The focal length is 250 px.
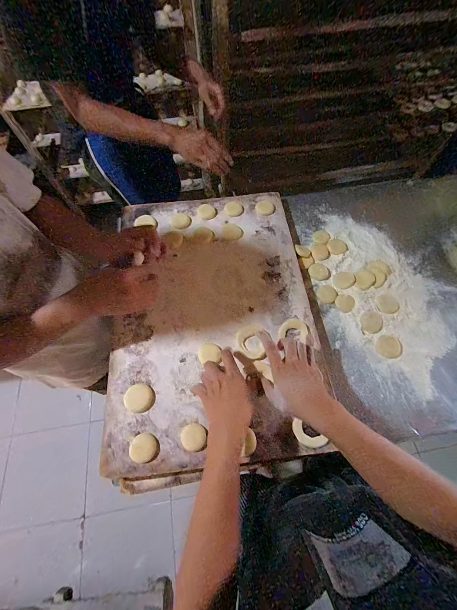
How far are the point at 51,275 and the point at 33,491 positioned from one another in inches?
54.89

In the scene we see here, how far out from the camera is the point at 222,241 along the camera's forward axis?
0.62 m

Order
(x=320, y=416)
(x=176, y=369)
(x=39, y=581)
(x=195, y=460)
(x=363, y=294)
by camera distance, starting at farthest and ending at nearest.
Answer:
(x=39, y=581)
(x=363, y=294)
(x=176, y=369)
(x=195, y=460)
(x=320, y=416)

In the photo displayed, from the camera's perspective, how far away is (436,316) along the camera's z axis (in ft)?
1.89

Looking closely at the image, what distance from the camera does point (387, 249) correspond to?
0.63 m

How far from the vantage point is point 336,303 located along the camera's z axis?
0.59 meters

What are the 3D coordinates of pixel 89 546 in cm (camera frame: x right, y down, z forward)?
(-64.6, 112.2, 118.1)

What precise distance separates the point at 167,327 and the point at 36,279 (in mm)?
273

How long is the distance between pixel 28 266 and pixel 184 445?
1.467 feet

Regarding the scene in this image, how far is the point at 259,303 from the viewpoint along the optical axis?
0.55m

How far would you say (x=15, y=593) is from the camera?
1.08 meters

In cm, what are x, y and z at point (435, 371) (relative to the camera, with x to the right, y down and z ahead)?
(42.7, 13.7, 52.2)

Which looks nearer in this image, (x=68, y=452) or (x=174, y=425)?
(x=174, y=425)

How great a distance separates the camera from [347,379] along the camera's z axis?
519 mm

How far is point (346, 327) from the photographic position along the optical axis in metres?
0.56

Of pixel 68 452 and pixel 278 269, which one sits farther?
pixel 68 452

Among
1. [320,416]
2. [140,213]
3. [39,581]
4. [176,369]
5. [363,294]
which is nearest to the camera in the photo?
[320,416]

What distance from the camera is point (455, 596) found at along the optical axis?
0.27 metres

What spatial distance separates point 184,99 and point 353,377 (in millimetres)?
1392

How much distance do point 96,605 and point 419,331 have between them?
5.059 ft

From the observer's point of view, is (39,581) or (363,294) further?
(39,581)

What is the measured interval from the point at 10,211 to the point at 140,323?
315 mm

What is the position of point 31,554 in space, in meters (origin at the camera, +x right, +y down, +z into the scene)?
(-0.902, 1.141, 1.158)
